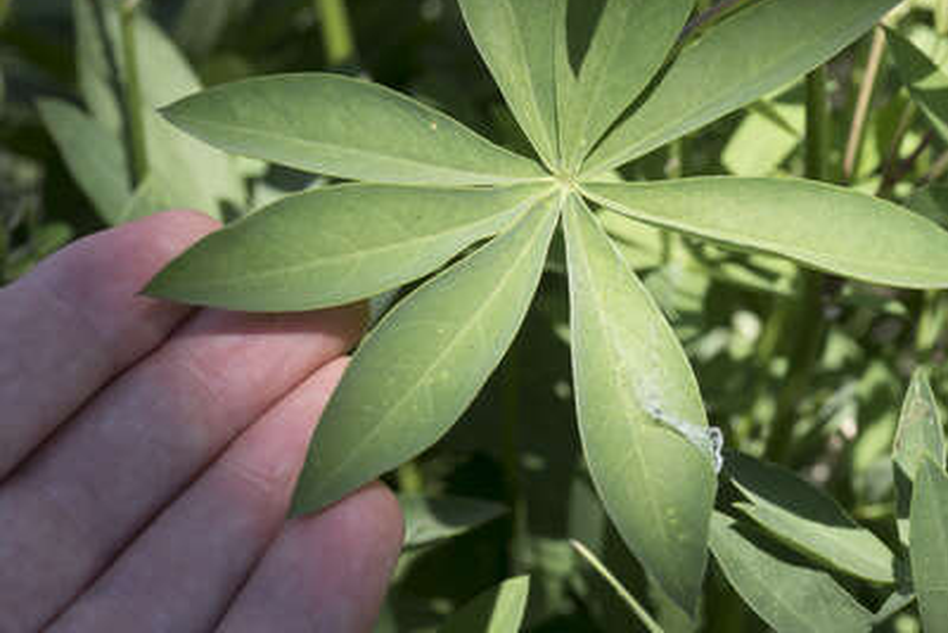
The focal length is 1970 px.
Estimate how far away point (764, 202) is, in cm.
24.9
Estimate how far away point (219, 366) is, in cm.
28.5
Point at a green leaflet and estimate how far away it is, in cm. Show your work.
Location: (636, 411)
Opposite edges: (574, 197), (693, 610)
Size in pixels = √((693 - 574)² + (610 - 197)²) = 430 px
Physical size ≈ 5.2 cm
Distance from the camera = focal length · physical size / size in pixels = 1970 · 5.2 / 430 = 23.8 cm
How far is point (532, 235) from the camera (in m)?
0.25
